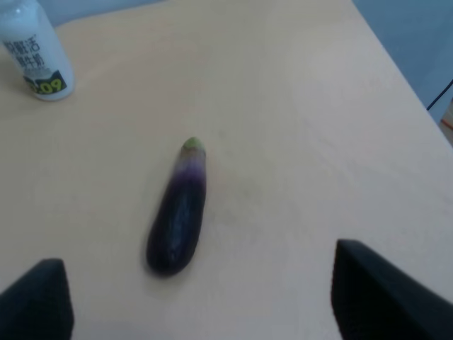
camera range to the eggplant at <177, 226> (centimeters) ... 39
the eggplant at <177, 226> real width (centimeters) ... 4
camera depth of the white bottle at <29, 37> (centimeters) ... 45
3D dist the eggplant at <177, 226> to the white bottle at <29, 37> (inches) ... 10
